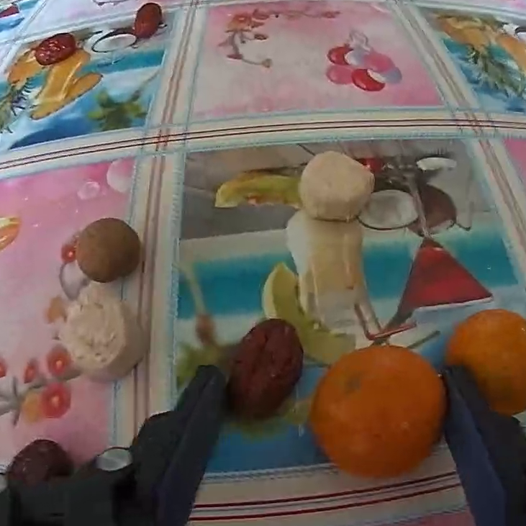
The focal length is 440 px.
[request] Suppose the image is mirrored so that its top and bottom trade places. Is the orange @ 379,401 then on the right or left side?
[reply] right
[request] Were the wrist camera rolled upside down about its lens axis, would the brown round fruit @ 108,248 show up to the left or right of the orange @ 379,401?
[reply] right
